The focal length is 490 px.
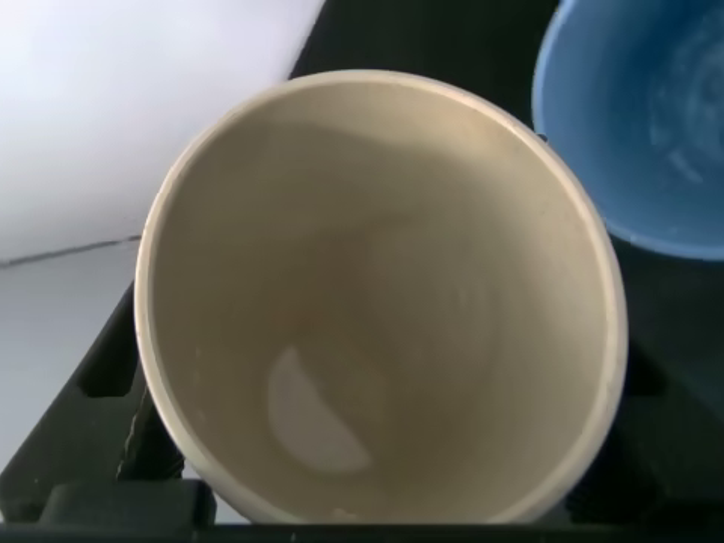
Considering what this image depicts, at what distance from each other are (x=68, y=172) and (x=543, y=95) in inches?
12.03

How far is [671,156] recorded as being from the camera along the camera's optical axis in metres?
0.178

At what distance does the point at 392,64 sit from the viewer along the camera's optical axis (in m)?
0.288

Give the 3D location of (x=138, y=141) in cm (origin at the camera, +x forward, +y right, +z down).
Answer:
(32.4, -15.7, -9.1)

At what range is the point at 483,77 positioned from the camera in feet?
0.837

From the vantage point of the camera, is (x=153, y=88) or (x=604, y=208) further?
(x=153, y=88)

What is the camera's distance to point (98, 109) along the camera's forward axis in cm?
28.2

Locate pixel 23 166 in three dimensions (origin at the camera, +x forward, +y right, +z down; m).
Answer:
(0.287, -0.216, -0.067)

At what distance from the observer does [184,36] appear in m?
0.274

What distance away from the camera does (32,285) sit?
0.349 metres

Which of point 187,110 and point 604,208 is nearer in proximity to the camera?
point 604,208

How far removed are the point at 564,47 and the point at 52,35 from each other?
0.241m

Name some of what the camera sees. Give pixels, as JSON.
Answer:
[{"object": "light blue cup", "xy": [694, 136]}, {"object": "cream-white cup", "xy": [379, 302]}]

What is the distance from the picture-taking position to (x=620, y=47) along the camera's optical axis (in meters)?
0.149

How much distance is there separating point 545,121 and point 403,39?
173 mm

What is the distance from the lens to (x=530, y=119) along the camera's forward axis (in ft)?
0.802

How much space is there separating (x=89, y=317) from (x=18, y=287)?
5.7 cm

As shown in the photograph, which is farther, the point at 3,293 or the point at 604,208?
the point at 3,293
